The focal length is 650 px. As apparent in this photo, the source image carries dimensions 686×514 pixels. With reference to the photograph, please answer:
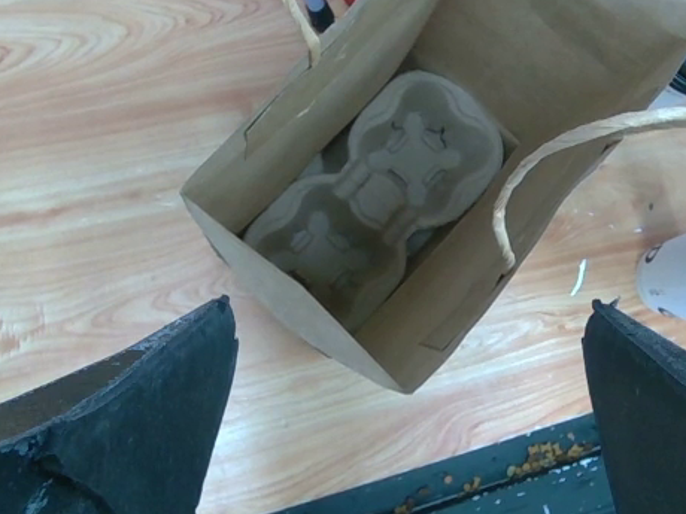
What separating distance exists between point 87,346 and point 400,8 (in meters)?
0.328

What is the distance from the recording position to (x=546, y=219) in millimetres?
244

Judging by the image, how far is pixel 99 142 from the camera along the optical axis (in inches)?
19.56

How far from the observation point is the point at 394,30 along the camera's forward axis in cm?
32.5

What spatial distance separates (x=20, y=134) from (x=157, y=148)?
0.095 meters

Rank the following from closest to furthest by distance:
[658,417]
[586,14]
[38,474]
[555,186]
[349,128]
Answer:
[38,474]
[658,417]
[555,186]
[586,14]
[349,128]

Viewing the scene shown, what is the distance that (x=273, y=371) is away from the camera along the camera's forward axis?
494 mm

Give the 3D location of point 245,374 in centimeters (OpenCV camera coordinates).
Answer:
(-7.0, 8.7, 49.1)

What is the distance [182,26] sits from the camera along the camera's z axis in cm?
51.3

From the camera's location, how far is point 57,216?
0.488 meters

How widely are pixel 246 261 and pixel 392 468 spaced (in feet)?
0.998

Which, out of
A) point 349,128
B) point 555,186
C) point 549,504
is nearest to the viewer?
point 555,186

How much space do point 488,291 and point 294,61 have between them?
334 mm

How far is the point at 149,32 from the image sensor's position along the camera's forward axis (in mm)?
509

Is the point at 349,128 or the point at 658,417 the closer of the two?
the point at 658,417

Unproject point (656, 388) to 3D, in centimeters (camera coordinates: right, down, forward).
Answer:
(5.1, 2.2, 10.1)

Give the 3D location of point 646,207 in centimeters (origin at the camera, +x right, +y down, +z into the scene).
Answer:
(26.8, -4.3, 54.2)

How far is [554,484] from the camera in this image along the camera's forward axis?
0.508m

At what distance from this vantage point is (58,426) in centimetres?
8.1

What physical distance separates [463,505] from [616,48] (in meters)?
0.357

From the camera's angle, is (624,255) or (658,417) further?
(624,255)

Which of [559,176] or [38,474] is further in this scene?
[559,176]

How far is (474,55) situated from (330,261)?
0.175m
